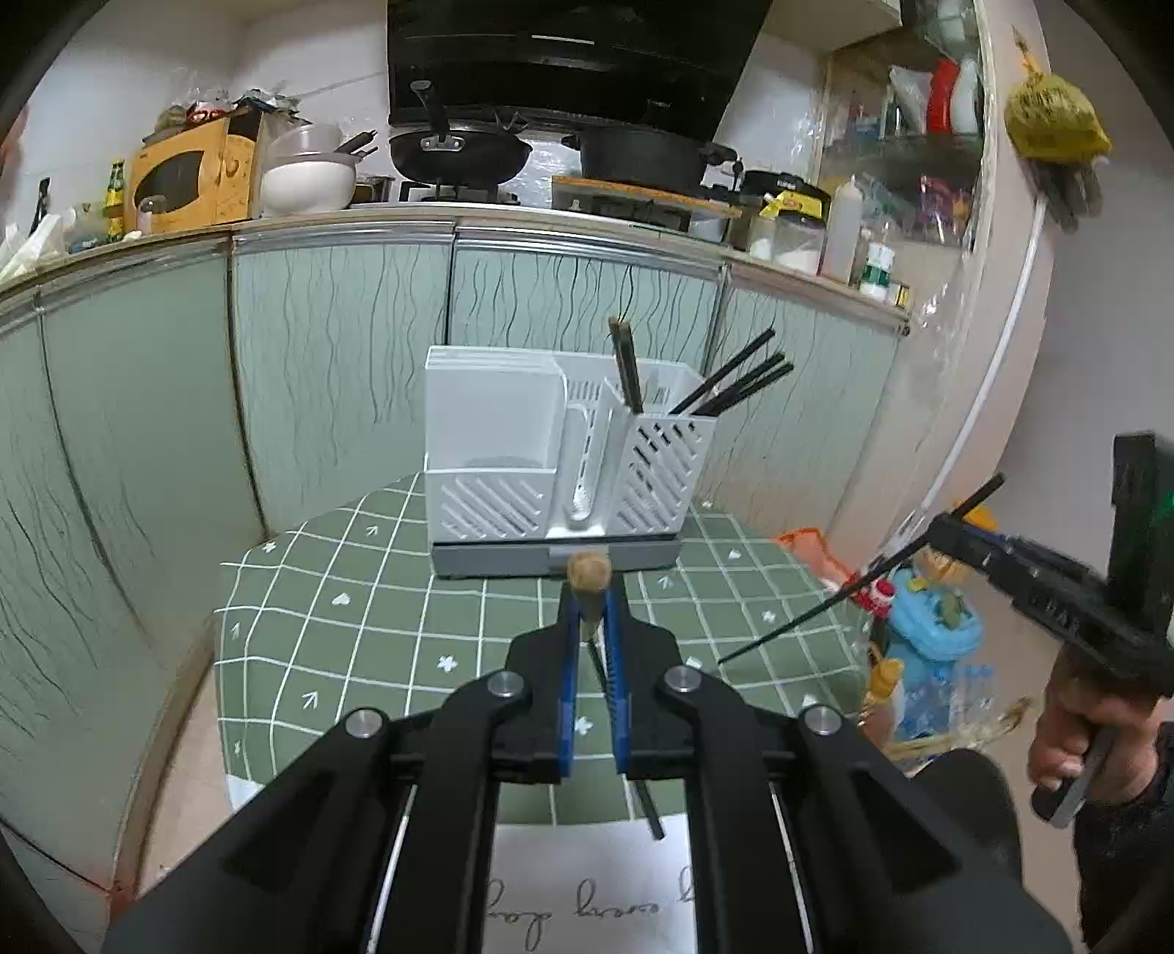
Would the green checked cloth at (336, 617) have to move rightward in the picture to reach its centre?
Yes.

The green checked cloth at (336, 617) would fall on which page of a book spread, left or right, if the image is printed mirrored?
Right.

